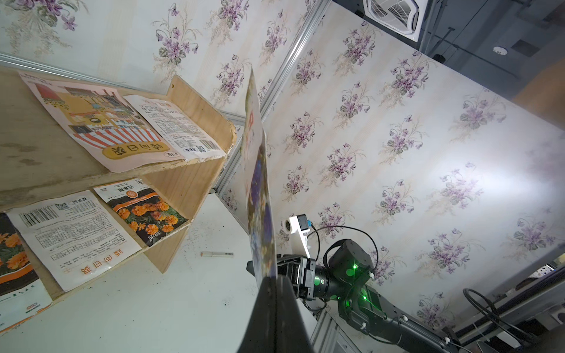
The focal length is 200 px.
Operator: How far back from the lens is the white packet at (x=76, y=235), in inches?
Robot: Its depth is about 13.5in.
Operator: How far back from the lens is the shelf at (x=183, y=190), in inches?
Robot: Its depth is about 19.6in.
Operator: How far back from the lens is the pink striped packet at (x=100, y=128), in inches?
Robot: Its depth is about 10.4in.
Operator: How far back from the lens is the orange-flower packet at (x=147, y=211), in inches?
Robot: Its depth is about 17.8in.
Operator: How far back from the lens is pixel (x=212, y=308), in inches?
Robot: Its depth is about 23.5in.
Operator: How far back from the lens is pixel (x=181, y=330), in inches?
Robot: Its depth is about 20.2in.
